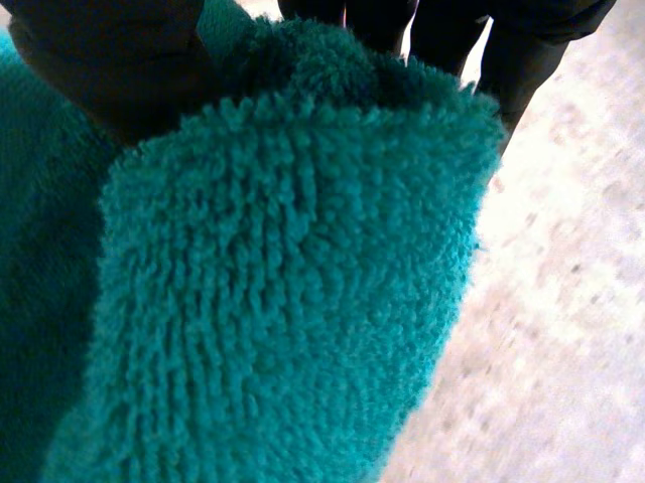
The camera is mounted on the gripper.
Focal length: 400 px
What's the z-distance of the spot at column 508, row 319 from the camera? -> 54.0 centimeters.
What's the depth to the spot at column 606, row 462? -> 49.9 centimeters.
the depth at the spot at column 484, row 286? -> 55.0 centimeters.
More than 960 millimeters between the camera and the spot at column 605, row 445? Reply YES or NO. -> NO.
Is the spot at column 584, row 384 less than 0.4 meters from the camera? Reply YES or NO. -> NO.
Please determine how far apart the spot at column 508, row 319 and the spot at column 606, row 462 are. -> 20.7 centimeters.
